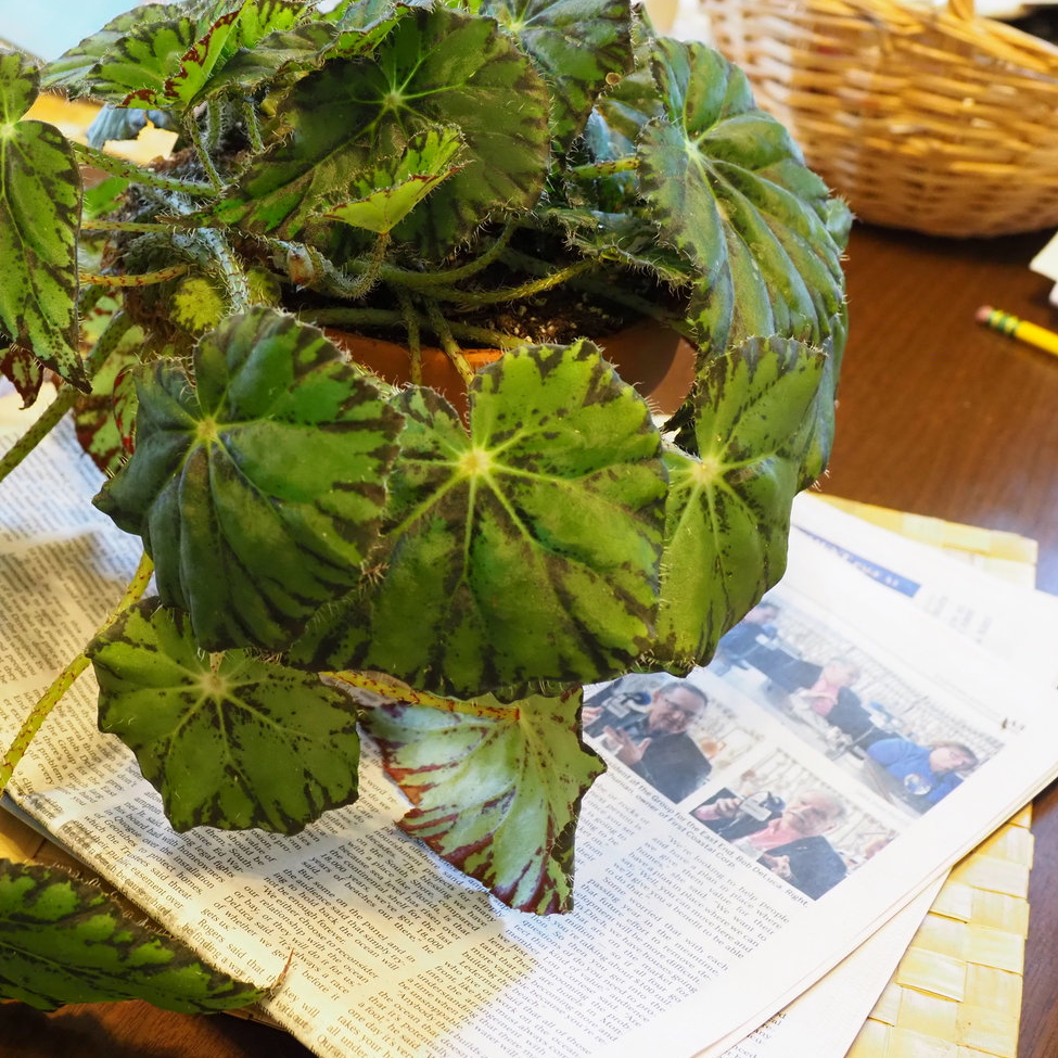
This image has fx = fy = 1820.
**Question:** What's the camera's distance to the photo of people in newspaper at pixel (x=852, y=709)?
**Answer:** 59.1 cm

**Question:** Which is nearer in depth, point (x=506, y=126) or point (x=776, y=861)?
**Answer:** Point (x=506, y=126)

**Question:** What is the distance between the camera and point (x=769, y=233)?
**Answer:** 48.7 cm

